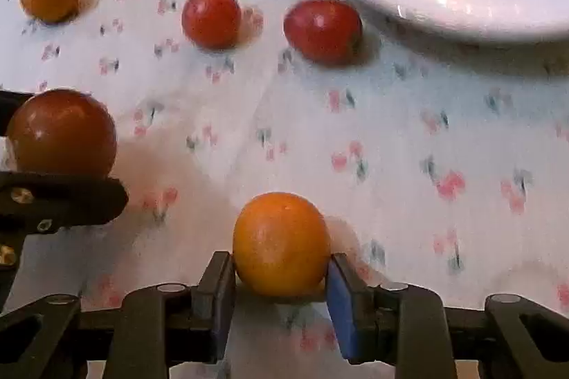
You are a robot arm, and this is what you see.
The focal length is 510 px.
**Question:** In a horizontally mirrored copy of this shot, the brown fruit at (62,130) sits on which side of the orange at (281,239), left or right?
Options: left | right
**Answer:** right

**Question:** A vertical partition drawn in the image halfway between the brown fruit at (62,130) and the orange at (281,239) splits the picture in two. Which part holds the orange at (281,239): right or left?
Options: right | left
**Answer:** right

**Question:** Consider two claims. First: the orange at (281,239) is farther from the lens than the oval tomato at (323,30). Second: the oval tomato at (323,30) is farther from the lens than the orange at (281,239). Which one is wrong, the first claim or the second claim?
Options: the second claim | the first claim
**Answer:** the first claim

**Question:** If the screen darkens row by row starting at the bottom, which of the brown fruit at (62,130) or the orange at (281,239) goes dark first?
Options: the orange | the brown fruit
**Answer:** the orange

**Question:** After exchanging the positions of the oval tomato at (323,30) and the orange at (281,239), would the camera see the orange at (281,239) as the nearer of the two?
Options: no | yes
**Answer:** no

**Question:** Suppose you tipped the photo onto its side so its top edge faced right. Which of the oval tomato at (323,30) or the orange at (281,239) would sit nearer the right edge?
Options: the oval tomato | the orange
**Answer:** the oval tomato

